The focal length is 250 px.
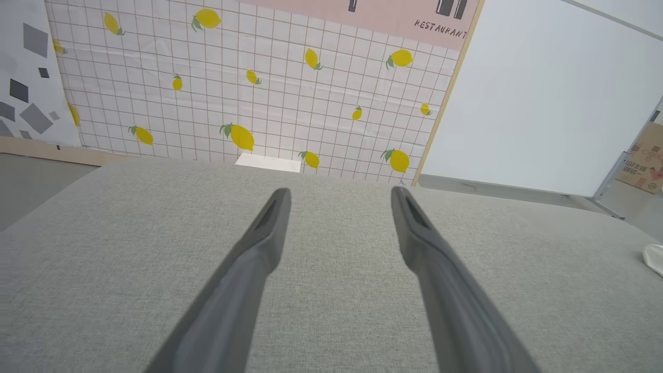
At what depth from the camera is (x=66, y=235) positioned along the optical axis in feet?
0.807

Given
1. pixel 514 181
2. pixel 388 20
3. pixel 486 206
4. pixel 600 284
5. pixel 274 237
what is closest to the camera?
pixel 274 237

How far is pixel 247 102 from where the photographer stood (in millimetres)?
847

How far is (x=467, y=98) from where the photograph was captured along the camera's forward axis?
3.413ft

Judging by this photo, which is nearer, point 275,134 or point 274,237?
point 274,237

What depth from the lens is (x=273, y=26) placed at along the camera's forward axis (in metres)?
0.741

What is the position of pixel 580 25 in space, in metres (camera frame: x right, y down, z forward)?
(0.961, -0.580, 0.915)

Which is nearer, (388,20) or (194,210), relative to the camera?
(194,210)

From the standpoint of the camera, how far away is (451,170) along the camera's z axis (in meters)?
1.213

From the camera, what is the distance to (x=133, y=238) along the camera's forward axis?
253mm

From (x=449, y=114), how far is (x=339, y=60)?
0.562 metres

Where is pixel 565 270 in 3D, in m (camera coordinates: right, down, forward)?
(0.307, 0.125, 0.316)

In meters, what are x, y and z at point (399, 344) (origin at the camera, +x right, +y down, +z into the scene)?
(0.056, 0.138, 0.201)

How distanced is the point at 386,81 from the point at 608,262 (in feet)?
2.288

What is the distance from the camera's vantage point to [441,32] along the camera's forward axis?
0.778m

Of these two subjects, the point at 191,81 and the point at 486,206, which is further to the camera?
the point at 191,81

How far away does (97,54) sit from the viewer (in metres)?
0.747

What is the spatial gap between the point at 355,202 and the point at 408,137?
0.643 metres

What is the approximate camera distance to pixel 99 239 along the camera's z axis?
0.812ft

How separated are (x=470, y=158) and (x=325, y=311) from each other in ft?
3.910

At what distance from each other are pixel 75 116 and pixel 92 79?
169mm

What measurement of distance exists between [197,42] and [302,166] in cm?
51.4

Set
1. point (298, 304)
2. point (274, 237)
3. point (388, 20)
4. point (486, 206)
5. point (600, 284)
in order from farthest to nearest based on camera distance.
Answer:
point (388, 20)
point (486, 206)
point (600, 284)
point (298, 304)
point (274, 237)
